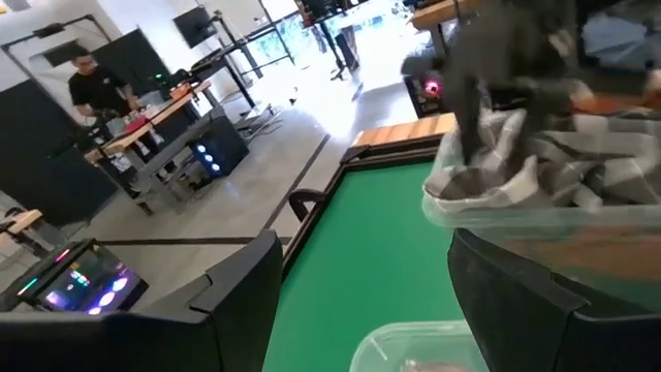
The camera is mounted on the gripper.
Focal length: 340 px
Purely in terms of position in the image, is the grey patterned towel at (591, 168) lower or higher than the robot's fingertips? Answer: higher
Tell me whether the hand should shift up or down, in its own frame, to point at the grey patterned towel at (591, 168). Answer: down
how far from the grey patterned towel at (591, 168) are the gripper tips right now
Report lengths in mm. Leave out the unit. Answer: 300
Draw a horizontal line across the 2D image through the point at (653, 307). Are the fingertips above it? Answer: yes
